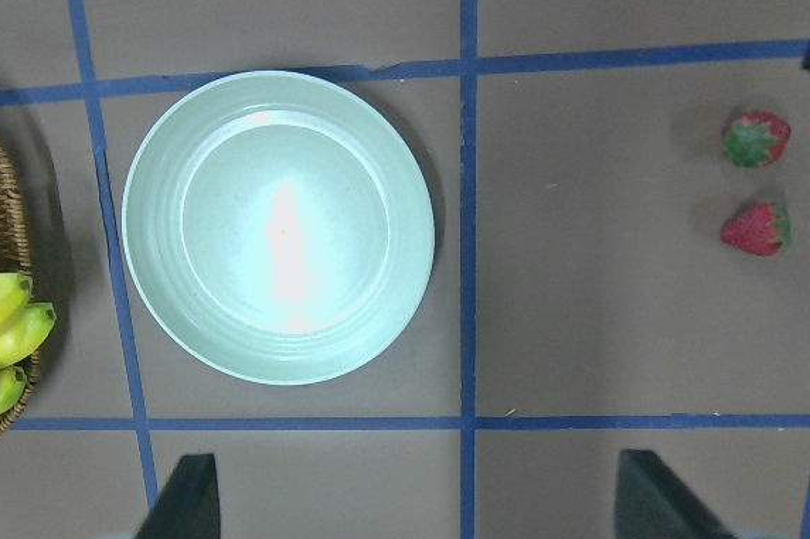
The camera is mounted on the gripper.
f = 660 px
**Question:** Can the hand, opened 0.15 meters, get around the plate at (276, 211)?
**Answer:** No

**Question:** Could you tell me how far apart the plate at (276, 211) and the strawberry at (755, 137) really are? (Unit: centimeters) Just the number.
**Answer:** 28.5

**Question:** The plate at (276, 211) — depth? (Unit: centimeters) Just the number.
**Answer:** 42.7

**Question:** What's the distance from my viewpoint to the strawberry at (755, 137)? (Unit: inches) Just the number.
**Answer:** 14.7

